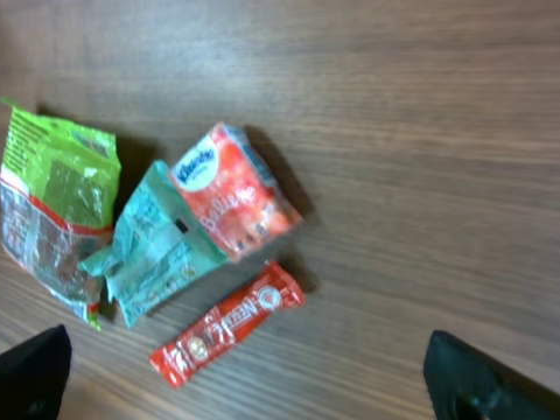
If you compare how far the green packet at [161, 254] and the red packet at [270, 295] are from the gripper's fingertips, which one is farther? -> the green packet
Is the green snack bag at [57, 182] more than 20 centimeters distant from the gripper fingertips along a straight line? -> yes
